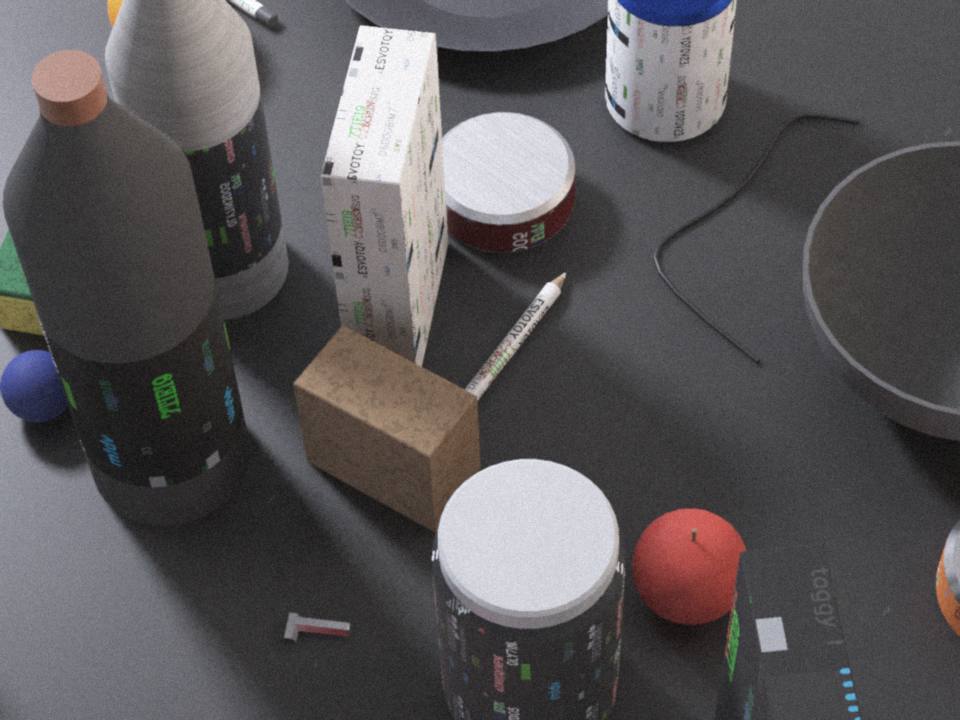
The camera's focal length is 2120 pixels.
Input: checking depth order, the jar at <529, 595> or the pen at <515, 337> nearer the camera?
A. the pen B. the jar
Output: B. the jar
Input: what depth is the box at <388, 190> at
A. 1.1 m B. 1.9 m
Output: A. 1.1 m
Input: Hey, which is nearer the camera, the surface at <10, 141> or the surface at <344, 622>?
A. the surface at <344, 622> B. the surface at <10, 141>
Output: A. the surface at <344, 622>
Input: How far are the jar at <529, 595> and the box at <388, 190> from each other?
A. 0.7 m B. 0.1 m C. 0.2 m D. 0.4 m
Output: C. 0.2 m
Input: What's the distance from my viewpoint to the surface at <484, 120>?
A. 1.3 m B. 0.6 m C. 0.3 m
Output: A. 1.3 m
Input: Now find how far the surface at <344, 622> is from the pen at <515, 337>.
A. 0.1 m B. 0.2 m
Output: B. 0.2 m
